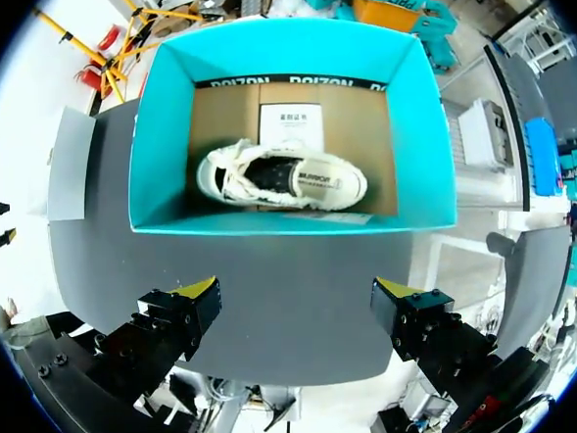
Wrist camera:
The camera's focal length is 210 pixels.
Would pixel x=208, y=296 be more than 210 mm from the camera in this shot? no
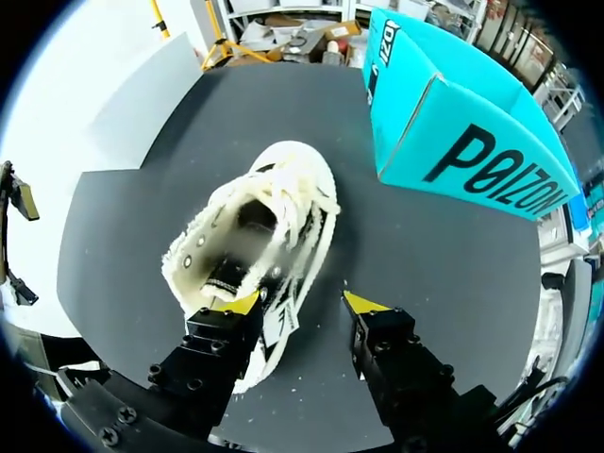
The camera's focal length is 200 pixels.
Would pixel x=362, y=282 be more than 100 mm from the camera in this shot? yes
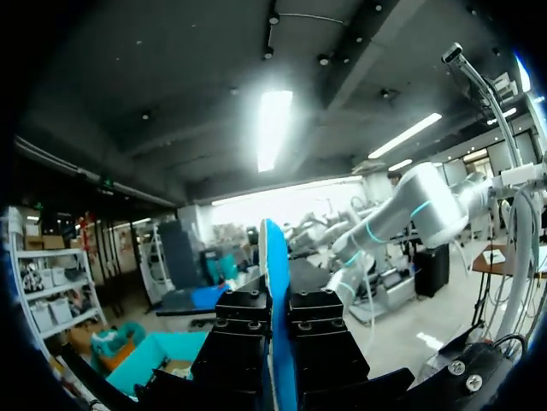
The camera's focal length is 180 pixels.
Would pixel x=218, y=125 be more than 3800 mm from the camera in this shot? no
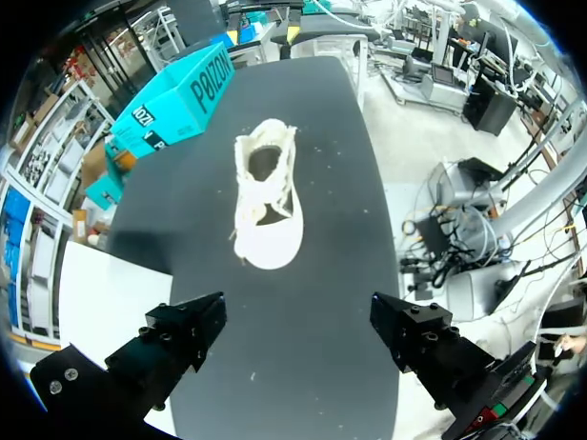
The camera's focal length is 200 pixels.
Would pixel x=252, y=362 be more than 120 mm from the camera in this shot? yes
